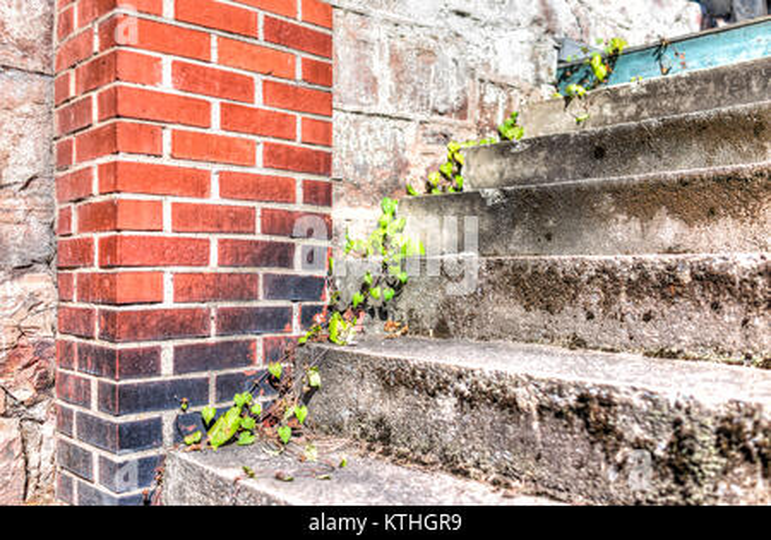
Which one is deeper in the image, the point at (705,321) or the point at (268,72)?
The point at (268,72).
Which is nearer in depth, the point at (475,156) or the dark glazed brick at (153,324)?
The dark glazed brick at (153,324).
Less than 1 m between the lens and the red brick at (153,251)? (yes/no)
No.
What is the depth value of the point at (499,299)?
~2.0 m.
